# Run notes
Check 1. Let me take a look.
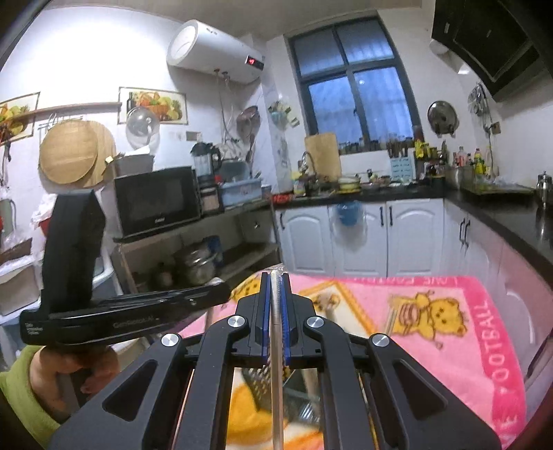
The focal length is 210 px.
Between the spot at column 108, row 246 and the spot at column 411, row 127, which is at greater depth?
the spot at column 411, row 127
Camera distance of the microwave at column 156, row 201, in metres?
around 0.84 meters
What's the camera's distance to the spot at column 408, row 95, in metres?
around 1.39 meters
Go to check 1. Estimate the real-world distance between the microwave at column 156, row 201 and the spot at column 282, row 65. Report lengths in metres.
around 2.02 meters
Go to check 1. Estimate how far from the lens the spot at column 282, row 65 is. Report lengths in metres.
around 1.83 meters
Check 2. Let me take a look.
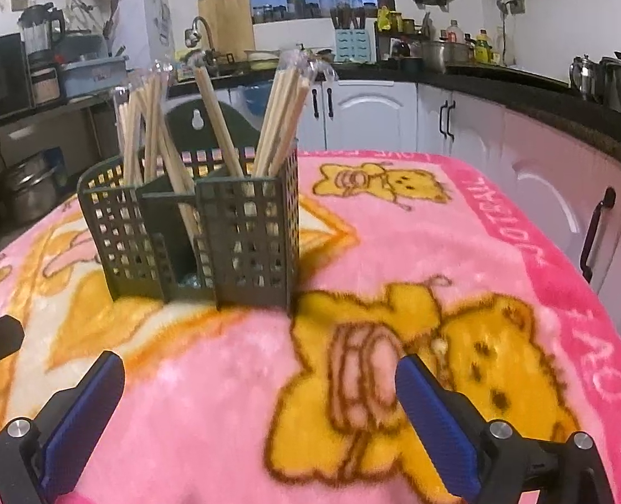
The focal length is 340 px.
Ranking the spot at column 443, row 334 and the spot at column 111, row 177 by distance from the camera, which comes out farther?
the spot at column 111, row 177
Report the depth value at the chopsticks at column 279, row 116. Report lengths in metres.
around 0.25 meters
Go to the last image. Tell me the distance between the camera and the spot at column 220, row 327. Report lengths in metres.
around 0.25 meters
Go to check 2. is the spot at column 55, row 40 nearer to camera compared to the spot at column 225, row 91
yes
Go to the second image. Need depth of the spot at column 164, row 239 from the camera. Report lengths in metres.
around 0.25 meters
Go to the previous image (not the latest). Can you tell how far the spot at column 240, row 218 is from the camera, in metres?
around 1.85 meters
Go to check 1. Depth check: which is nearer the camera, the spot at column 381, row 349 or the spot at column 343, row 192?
the spot at column 381, row 349
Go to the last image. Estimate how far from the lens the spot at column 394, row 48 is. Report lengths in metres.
around 1.56 meters
